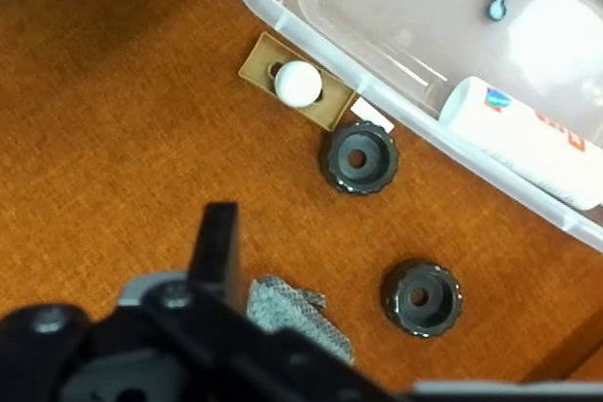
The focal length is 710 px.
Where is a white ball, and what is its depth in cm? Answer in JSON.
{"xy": [298, 79], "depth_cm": 53.6}
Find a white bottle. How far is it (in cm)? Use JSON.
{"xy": [496, 122], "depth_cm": 53.1}
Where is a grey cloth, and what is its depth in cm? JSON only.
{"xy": [285, 307], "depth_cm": 50.5}
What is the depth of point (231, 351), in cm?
9.6
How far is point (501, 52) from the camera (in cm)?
59.2
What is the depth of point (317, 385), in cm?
8.8
